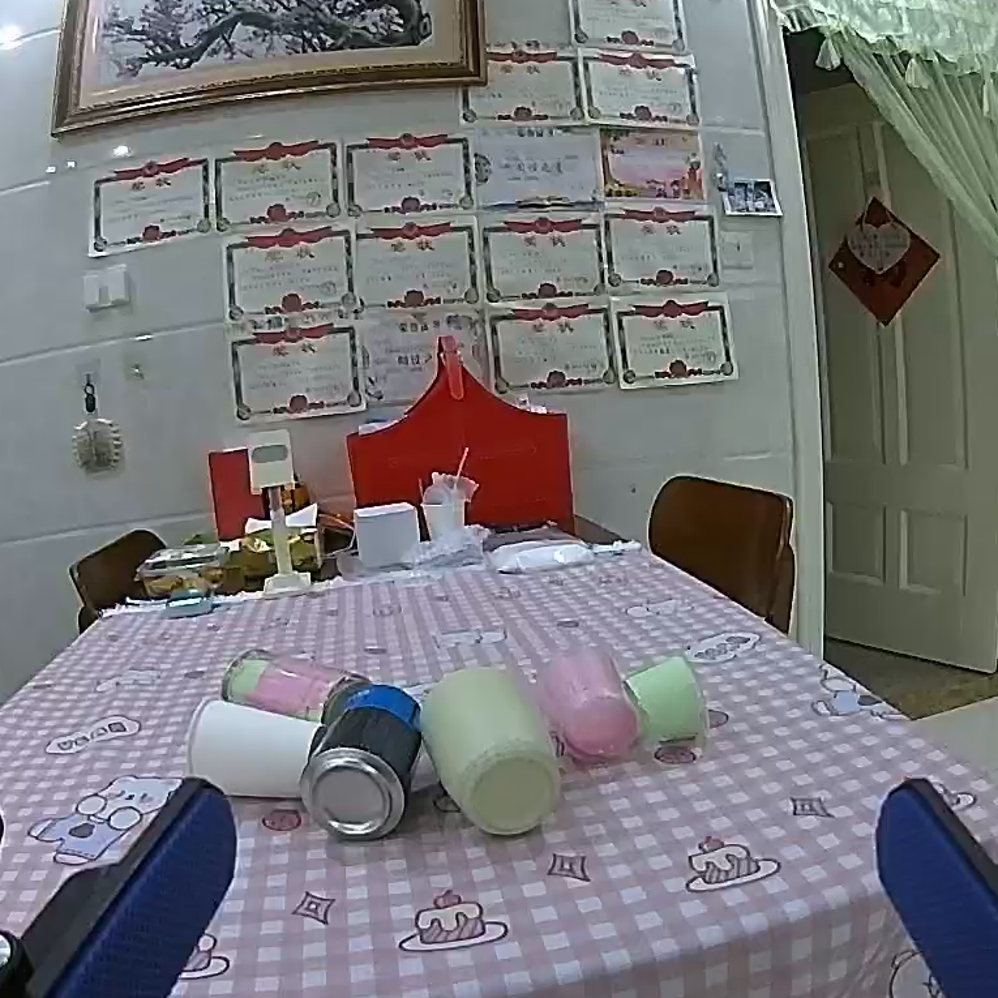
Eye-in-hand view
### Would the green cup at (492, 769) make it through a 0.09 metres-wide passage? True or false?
True

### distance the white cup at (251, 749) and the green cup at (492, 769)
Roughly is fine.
Approximately 0.18 metres

